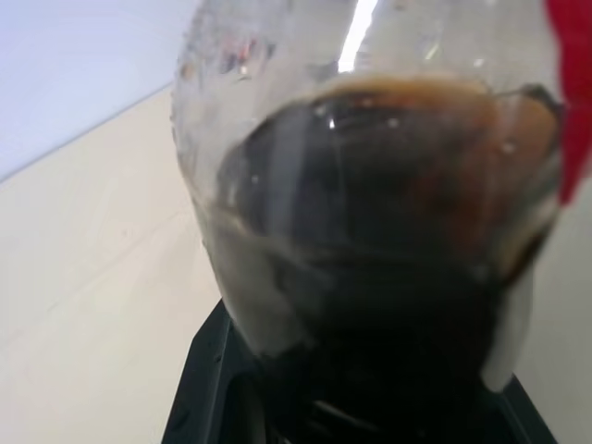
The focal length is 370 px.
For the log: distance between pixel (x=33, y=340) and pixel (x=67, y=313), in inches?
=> 0.8
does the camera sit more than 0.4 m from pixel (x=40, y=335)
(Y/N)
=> N
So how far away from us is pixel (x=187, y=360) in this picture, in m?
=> 0.067
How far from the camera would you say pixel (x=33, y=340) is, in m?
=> 0.198
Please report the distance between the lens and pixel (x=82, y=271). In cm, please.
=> 23.5
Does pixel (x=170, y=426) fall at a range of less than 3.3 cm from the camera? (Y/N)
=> N
